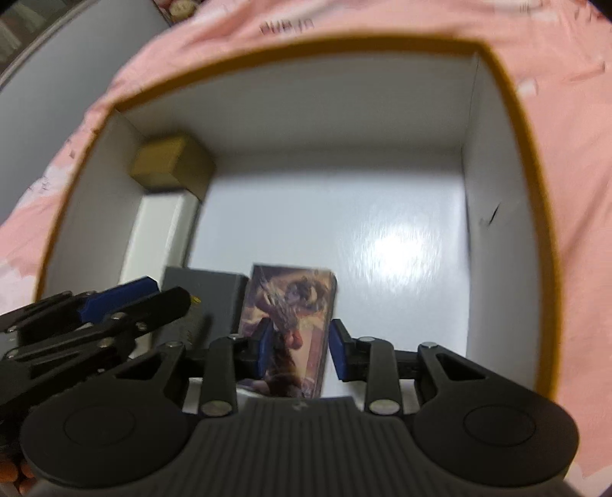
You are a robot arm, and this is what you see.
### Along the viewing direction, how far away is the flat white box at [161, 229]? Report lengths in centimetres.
23.3 centimetres

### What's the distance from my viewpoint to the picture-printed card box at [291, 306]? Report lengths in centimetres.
18.5 centimetres

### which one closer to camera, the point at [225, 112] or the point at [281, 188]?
the point at [225, 112]

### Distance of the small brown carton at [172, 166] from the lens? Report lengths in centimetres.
21.5 centimetres

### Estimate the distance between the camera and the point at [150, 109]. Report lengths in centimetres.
19.7 centimetres

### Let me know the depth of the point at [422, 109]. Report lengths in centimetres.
16.4 centimetres

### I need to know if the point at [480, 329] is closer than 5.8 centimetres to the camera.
no

